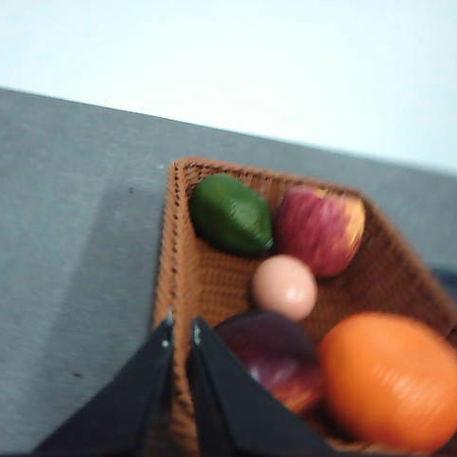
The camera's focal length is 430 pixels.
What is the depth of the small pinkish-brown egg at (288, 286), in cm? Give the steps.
Real size ~ 4.5 cm
Opposite edges: (254, 275), (316, 296)
Apparent size = sqrt((316 - 254)**2 + (296 - 275)**2) = 65 px
Distance = focal length * real size / apparent size = 430 * 4.5 / 65 = 29.8 cm
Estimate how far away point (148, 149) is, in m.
0.58
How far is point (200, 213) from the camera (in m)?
0.37
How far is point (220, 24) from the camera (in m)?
0.64
